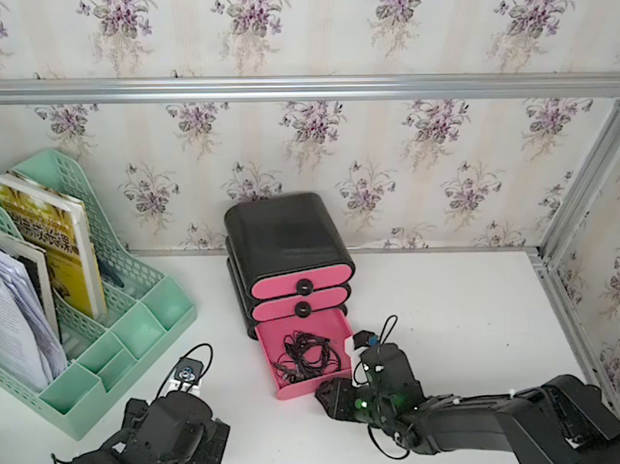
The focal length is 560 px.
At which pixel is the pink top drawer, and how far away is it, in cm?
(301, 282), 96.9 cm
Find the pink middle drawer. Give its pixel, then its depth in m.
(302, 306), 1.014 m
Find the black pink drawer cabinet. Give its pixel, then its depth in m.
(287, 257), 0.979 m
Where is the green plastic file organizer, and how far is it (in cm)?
(108, 354), 99.1 cm
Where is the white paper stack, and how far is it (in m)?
(25, 340), 0.876 m
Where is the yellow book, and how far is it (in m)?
(52, 220), 0.941 m
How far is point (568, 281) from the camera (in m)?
1.230
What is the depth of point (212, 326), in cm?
110.4
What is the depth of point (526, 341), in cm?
108.5
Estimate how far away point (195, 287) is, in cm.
119.6
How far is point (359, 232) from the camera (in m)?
1.242
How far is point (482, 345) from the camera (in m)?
1.075
